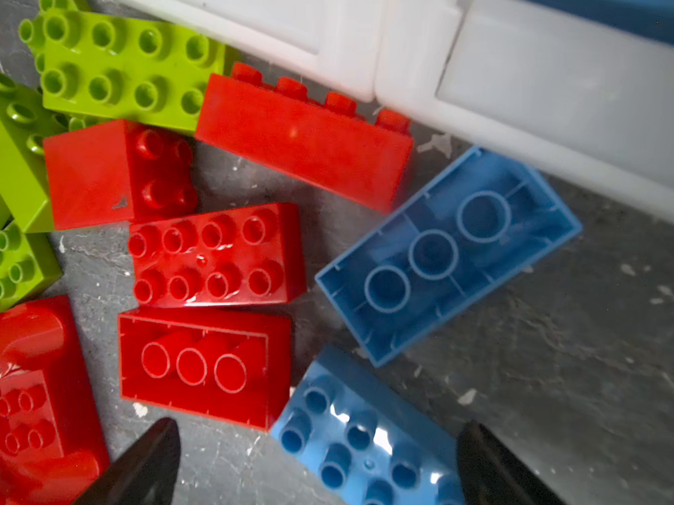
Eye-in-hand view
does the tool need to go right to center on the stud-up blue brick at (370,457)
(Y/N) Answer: Y
